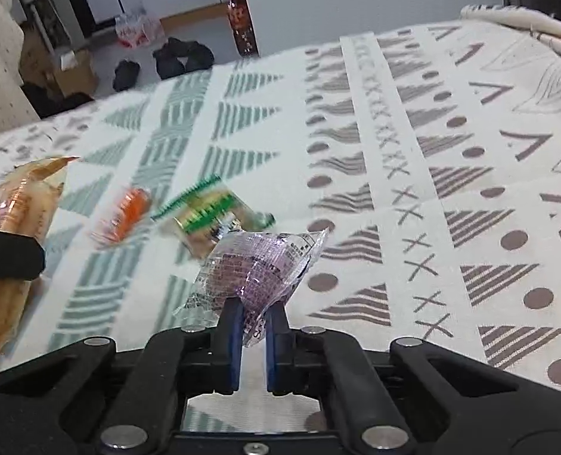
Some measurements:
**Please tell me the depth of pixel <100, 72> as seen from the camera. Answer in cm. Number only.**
220.1

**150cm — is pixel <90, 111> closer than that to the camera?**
yes

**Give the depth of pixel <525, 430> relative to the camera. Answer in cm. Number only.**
5.5

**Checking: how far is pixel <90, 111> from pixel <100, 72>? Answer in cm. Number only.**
188.6

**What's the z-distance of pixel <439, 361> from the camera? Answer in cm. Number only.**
8.4

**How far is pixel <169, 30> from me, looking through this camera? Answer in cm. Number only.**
249.6

